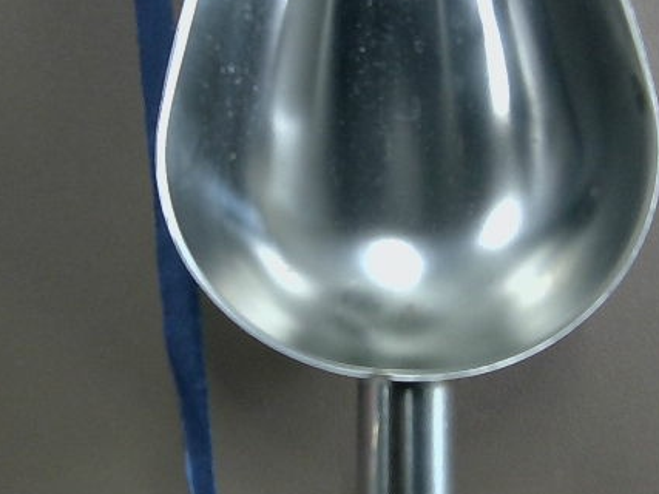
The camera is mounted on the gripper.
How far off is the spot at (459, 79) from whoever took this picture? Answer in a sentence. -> The distance from the camera to the spot at (459, 79) is 15.6 cm.
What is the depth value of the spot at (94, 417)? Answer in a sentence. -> In this image, the depth of the spot at (94, 417) is roughly 18.6 cm.
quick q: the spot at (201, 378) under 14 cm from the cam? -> no
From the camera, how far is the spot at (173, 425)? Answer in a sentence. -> From where the picture was taken, the spot at (173, 425) is about 18.4 cm away.
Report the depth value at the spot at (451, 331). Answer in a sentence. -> The spot at (451, 331) lies at roughly 14.2 cm from the camera.
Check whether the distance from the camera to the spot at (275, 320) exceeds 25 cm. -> no
